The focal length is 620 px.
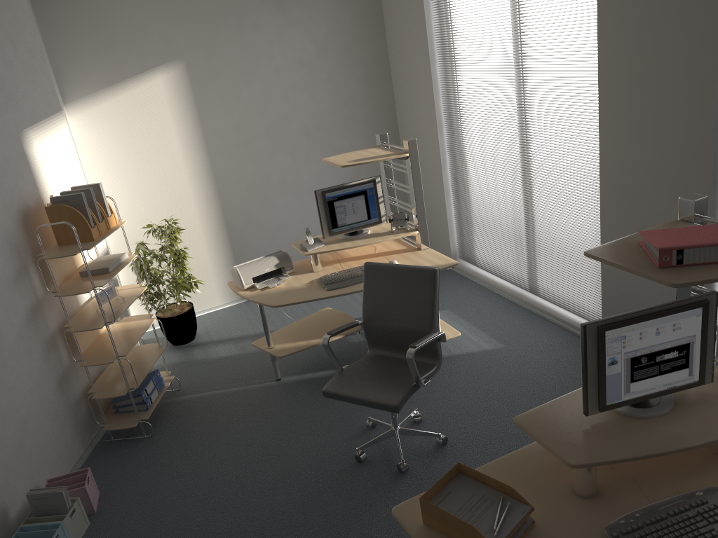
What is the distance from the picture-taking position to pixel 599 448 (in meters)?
2.16

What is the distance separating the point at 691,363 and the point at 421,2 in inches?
160

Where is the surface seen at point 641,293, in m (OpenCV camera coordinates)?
(1.79, 0.16, 3.93)

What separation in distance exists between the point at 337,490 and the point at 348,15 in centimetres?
435

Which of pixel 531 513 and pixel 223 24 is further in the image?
pixel 223 24

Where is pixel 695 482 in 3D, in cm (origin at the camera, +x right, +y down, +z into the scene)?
(117, 74, 216)

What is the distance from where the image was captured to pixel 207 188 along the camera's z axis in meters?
5.78

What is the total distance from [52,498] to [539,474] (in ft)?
8.54

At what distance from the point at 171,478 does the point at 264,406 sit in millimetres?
813

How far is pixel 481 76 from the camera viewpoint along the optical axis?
194 inches

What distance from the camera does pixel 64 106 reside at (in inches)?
202

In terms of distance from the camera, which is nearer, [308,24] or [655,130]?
[655,130]

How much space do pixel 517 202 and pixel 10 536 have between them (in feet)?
13.3

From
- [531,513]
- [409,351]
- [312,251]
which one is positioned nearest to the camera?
[531,513]

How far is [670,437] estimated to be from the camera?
216cm

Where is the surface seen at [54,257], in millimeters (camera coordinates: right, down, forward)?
(-1820, -69, 3715)

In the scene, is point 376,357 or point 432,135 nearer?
point 376,357

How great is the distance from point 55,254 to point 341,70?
3321mm

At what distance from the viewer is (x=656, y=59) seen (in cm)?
334

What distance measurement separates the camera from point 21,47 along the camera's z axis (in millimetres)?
4036

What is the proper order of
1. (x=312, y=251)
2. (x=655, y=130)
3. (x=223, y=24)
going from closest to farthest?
(x=655, y=130)
(x=312, y=251)
(x=223, y=24)

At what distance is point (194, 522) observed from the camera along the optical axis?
3.41 meters

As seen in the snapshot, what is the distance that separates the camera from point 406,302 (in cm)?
359
